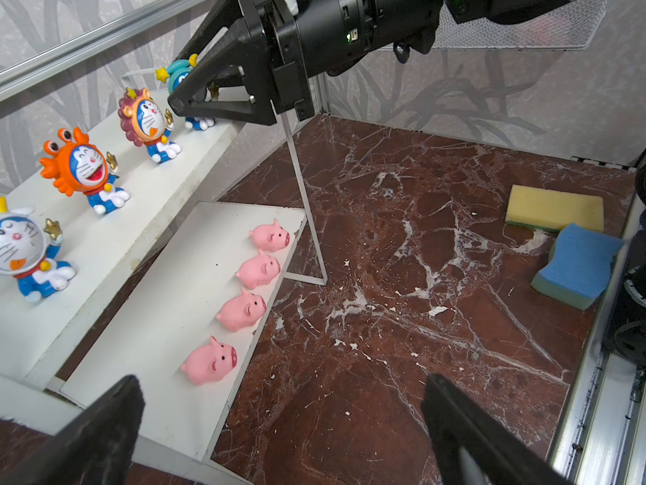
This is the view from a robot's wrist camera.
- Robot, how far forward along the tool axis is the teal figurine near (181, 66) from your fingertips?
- 18.8 cm ahead.
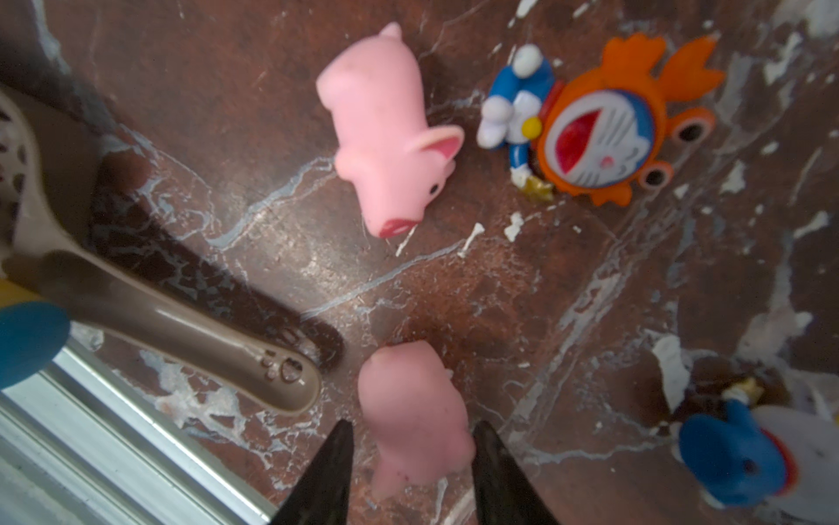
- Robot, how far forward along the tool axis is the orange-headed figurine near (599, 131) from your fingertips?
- 1.2 cm ahead.
